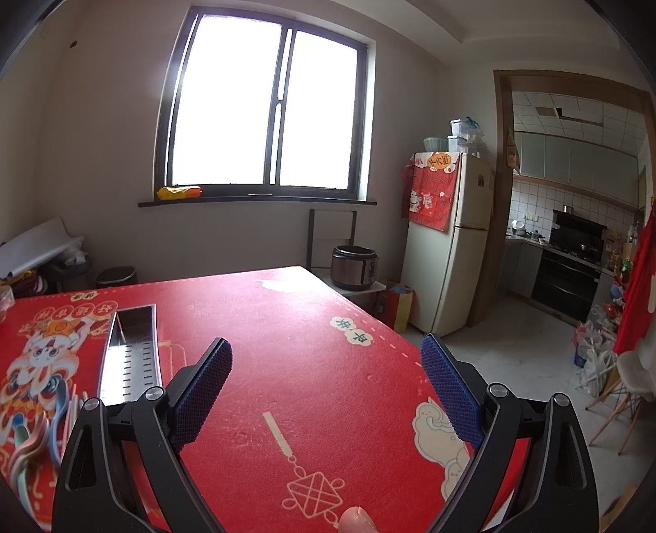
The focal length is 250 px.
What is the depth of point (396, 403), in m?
0.303
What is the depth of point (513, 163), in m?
1.459
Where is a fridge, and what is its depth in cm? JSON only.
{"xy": [446, 245], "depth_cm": 156.4}
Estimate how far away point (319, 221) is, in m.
1.639
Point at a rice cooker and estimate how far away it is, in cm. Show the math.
Position in the image: (354, 267)
Endpoints: (331, 265), (376, 271)
Size in pixels = √((376 - 331)² + (271 - 265)²) = 45 px
Real size ≈ 26.3 cm
Depth = focal length · real size / size in pixels = 250 · 26.3 / 45 = 146.1 cm
